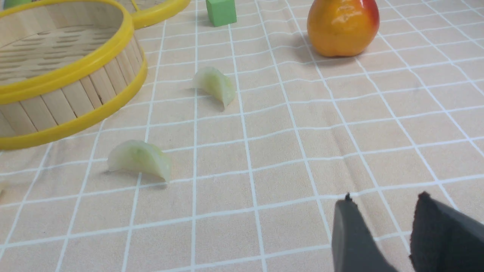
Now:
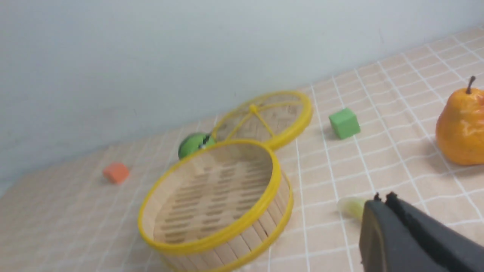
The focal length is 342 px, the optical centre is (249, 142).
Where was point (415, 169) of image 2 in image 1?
[281, 57]
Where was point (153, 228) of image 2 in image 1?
out of view
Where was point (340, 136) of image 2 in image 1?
[214, 23]
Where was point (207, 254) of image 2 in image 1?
[10, 109]
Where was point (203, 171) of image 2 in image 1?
[36, 35]
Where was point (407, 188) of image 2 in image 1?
[269, 72]
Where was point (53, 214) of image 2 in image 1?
out of view
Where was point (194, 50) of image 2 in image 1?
out of view
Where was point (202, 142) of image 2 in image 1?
out of view
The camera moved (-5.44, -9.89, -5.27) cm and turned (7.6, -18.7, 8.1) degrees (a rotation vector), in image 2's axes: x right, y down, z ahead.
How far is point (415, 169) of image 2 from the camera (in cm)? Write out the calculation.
Match in image 1: (281, 57)
Lens distortion: small
Corrected for the turn = (281, 57) rotated by (-7.6, 18.7, -8.1) degrees = (389, 87)
Shift in y = 87 - 169 = -82 px
Pixels from centre = 87 - 142 = -55 px
Depth = (focal length * move down - pixels from centre * move ahead) / shift = (342 * (-9.89) - (-55) * (-5.27)) / (-82) = (-3382.38 - 289.85) / (-82) = -3672.23 / (-82) = 44.8 cm
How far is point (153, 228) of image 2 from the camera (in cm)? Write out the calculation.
Match in image 1: out of view, so can't triangulate
Depth by eye ≈ 52.2 cm
